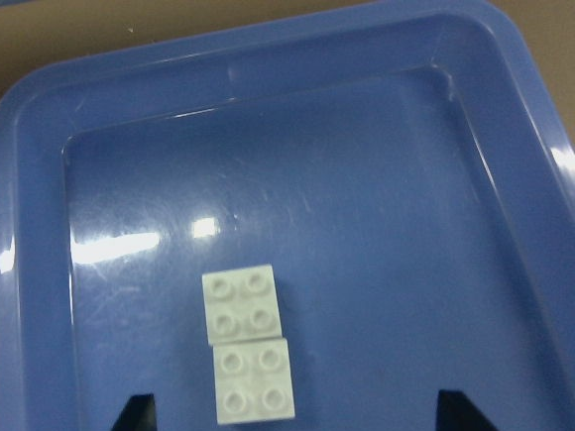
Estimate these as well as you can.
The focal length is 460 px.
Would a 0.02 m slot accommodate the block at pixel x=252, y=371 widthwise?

nope

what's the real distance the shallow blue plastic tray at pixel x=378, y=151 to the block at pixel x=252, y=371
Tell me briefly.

Straight line: 0.131 m.

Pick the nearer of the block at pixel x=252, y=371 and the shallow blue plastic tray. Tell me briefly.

The block is closer to the camera.

